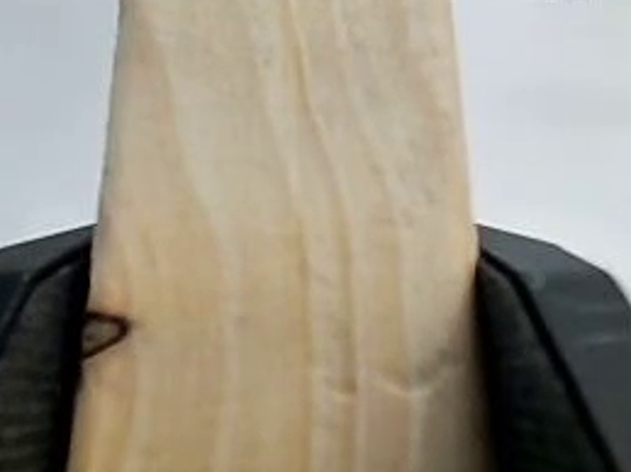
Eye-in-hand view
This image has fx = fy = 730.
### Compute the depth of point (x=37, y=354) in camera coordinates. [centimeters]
Approx. 6.9 centimeters

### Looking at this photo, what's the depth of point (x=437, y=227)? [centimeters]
Approx. 7.9 centimeters

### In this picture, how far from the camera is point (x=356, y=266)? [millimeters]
Approx. 76 millimeters

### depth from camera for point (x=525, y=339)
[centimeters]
Approx. 6.8 centimeters

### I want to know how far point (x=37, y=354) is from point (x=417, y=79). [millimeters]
Approx. 50 millimeters

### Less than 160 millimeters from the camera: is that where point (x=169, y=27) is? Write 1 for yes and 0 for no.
1

